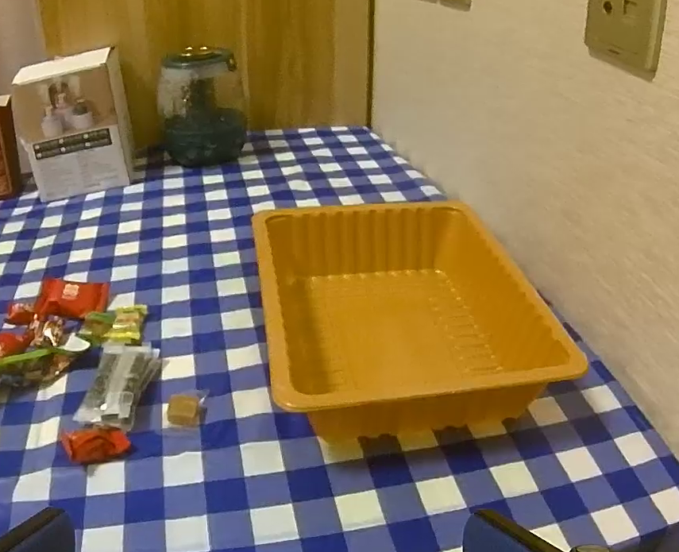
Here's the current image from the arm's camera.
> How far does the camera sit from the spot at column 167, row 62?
76.2 cm
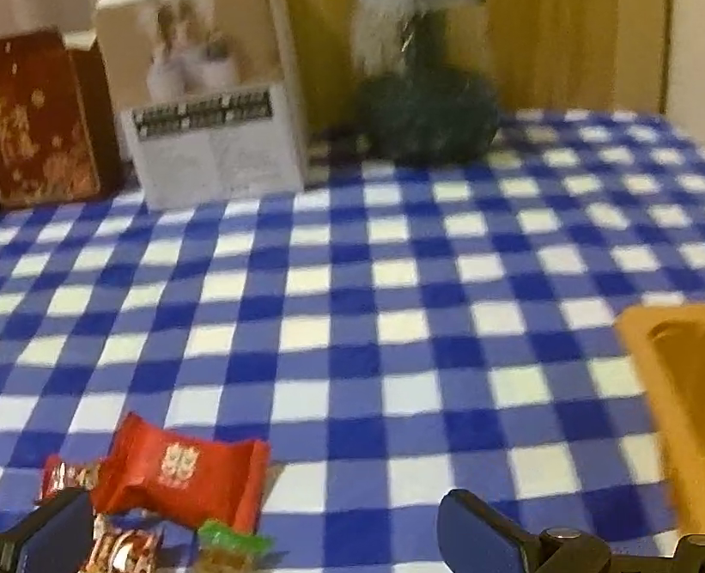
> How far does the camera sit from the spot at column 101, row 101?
51.6 cm
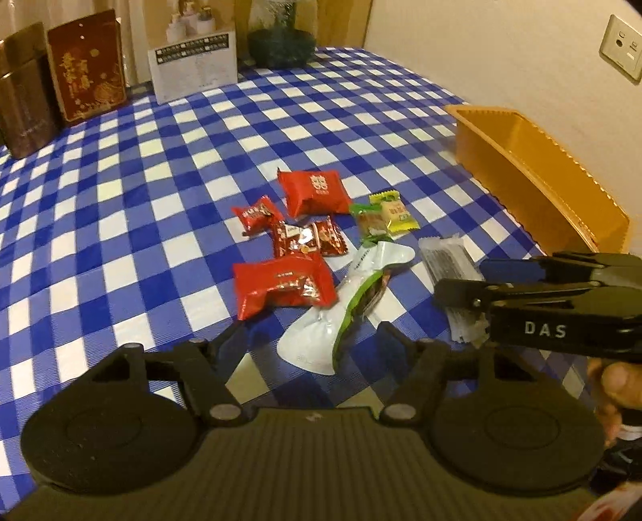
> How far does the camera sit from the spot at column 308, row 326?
17.5 cm
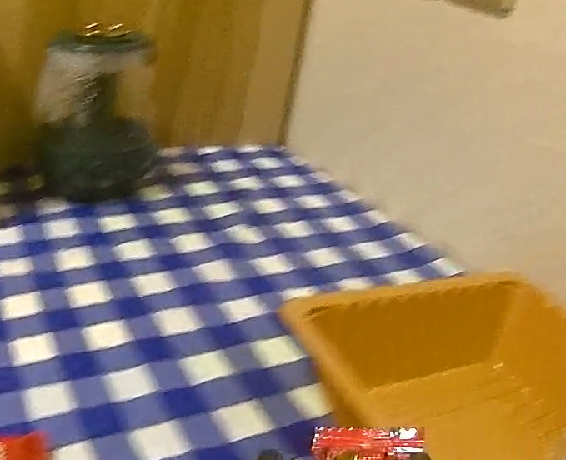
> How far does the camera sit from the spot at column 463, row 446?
36.4 cm
